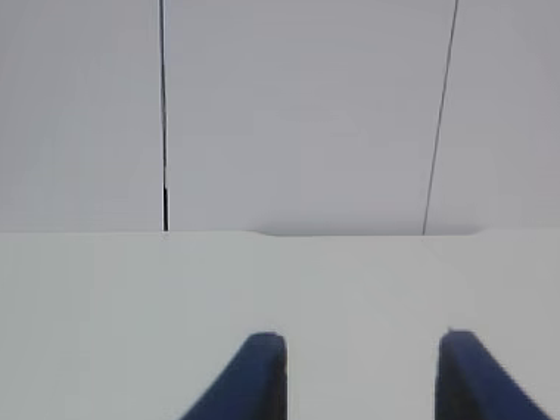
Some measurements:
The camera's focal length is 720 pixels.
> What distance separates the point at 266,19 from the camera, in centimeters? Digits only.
88.6
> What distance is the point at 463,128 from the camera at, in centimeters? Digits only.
98.0
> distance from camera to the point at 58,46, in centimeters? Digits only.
88.2
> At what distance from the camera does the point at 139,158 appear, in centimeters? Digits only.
95.8
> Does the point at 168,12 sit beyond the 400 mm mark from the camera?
yes
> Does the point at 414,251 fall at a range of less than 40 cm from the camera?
no
